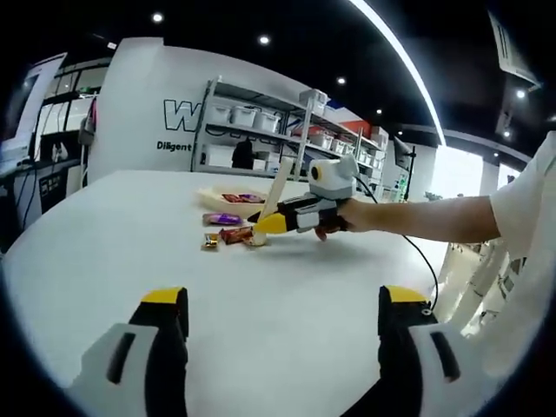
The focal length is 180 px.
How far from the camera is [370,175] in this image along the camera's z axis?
4.120m

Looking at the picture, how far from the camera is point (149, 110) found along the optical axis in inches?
69.18

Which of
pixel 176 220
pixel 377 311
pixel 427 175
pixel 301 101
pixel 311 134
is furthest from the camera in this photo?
pixel 427 175

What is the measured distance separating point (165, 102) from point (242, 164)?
1.507 metres

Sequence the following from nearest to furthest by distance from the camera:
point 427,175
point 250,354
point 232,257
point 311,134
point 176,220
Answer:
1. point 250,354
2. point 232,257
3. point 176,220
4. point 311,134
5. point 427,175

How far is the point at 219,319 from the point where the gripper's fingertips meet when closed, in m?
0.076

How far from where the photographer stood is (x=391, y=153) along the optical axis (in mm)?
4335

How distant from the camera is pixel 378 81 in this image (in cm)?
255.0

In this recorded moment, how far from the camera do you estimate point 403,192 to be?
49.99 inches

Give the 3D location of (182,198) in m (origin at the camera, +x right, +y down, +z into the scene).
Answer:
(-0.289, -0.031, 0.483)

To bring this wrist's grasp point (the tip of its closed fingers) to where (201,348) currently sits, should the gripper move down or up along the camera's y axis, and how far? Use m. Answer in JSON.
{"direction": "down", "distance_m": 0.060}

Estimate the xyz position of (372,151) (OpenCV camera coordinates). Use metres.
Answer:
(2.346, -1.487, 4.156)

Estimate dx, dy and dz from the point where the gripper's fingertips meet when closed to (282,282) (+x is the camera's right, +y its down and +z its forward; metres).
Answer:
(0.004, 0.042, 0.093)

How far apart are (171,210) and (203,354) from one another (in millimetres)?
353

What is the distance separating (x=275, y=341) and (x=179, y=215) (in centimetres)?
33.4

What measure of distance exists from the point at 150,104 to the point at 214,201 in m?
2.529

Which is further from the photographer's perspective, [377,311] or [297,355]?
[377,311]

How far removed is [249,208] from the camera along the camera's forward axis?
41.4 centimetres

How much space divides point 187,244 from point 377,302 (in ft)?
0.941

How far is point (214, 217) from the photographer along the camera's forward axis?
1.130ft

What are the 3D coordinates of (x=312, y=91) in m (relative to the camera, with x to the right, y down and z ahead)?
(0.513, -1.949, 2.561)

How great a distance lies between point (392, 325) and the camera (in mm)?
64

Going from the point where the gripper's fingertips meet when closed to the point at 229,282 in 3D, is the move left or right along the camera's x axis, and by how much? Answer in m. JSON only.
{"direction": "left", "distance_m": 0.058}

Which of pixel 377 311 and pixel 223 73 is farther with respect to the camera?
pixel 223 73

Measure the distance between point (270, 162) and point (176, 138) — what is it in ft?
4.660

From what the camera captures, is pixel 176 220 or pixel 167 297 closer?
pixel 167 297

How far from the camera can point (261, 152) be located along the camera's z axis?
8.342 feet
